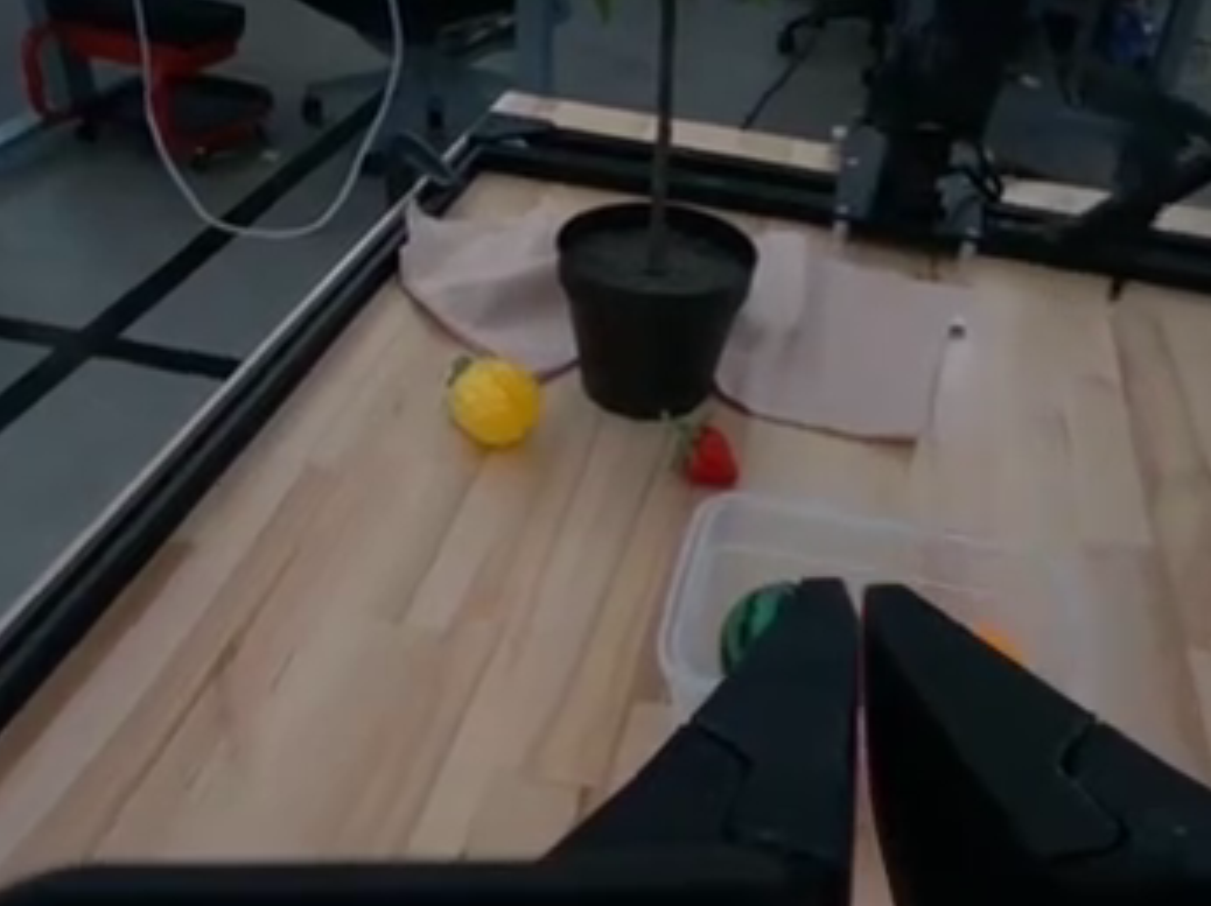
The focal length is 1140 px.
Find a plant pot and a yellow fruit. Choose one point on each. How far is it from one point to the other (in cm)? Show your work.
Plant pot: at (652, 320), depth ≈ 64.8 cm
Yellow fruit: at (488, 386), depth ≈ 64.7 cm
Offset in the image plane ≈ 10.1 cm
Depth offset = 64.8 - 64.7 = 0.1 cm
Distance = sqrt(offset in the image plane^2 + depth offset^2) = sqrt(10.1^2 + 0.1^2) = 10.1 cm
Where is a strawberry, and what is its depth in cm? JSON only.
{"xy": [705, 453], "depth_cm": 64.9}
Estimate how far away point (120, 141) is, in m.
2.776
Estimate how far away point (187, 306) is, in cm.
225.0
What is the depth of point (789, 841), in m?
0.060
